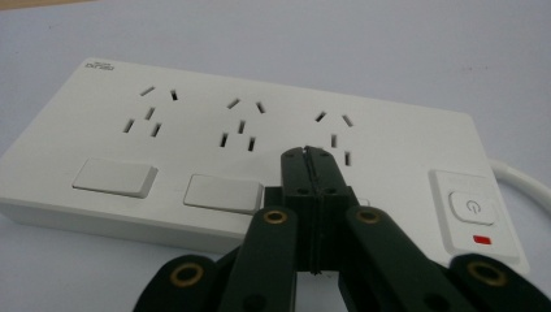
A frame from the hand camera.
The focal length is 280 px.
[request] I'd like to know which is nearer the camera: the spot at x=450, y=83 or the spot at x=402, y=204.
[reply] spot at x=402, y=204
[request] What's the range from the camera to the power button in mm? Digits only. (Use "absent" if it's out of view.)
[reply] 117
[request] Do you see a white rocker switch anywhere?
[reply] Yep.
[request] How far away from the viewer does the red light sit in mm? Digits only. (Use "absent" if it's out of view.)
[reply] 110
